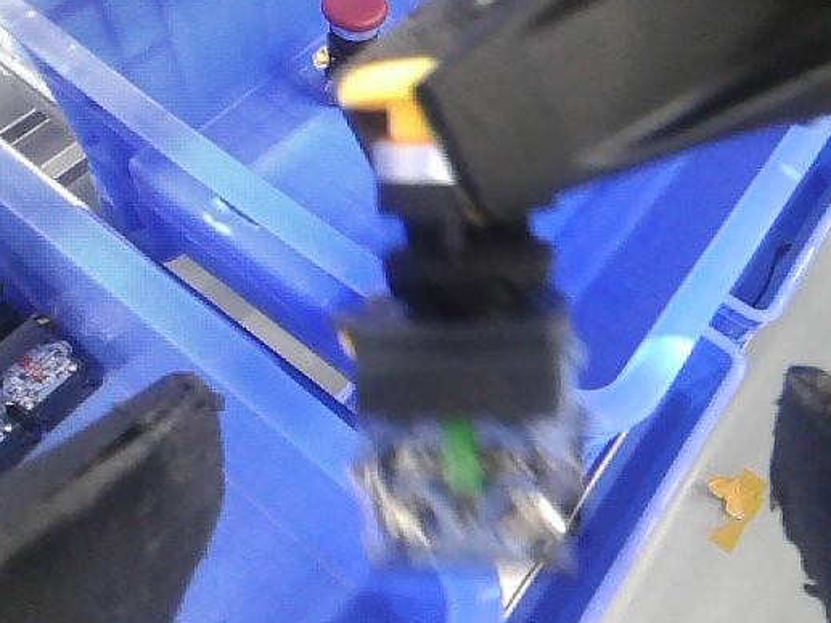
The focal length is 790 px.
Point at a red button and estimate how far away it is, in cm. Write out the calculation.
Location: (356, 5)
Edge pixels: (322, 7), (388, 7)
Size in pixels = 388 - 322 = 66 px
True size: about 3.7 cm
Depth = focal length * true size / size in pixels = 790 * 3.7 / 66 = 44.3 cm
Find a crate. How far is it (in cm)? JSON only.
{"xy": [285, 590], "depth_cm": 36.6}
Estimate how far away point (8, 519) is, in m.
0.065
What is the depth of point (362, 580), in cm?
36.8
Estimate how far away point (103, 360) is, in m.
0.387
